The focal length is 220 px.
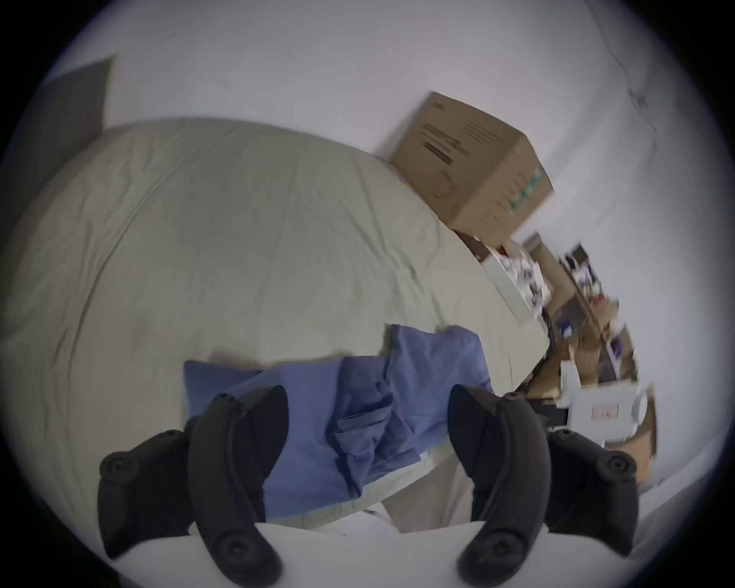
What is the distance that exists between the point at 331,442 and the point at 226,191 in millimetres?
463

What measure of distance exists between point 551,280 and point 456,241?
3.781 ft

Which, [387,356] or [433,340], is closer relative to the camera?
[387,356]

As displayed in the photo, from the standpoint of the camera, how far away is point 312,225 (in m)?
0.406

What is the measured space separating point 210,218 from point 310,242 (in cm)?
18.4

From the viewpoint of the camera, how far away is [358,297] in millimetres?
352

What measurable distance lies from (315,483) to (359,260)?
36.0 cm

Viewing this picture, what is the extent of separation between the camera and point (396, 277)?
437mm

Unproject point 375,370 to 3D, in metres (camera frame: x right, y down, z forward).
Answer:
(0.010, 0.096, 0.266)

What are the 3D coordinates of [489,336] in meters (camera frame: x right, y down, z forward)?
(0.316, 0.107, 0.504)

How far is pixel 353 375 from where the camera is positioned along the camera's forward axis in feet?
0.823

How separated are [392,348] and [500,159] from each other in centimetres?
77.8

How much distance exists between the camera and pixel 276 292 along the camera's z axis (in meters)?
0.280

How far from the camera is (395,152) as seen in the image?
41.74 inches

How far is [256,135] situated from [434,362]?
891 millimetres

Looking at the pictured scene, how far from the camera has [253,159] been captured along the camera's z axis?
0.464 meters

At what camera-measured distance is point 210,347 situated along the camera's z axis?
0.639ft

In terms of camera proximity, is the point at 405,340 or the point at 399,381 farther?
the point at 405,340

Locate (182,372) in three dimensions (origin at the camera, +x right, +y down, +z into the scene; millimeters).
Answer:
(-192, 80, 162)

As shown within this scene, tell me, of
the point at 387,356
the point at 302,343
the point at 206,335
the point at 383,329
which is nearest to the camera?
the point at 206,335

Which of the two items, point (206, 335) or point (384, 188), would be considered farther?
point (384, 188)

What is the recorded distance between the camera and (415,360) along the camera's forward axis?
0.304 meters

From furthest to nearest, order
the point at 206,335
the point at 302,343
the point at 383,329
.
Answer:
1. the point at 383,329
2. the point at 302,343
3. the point at 206,335
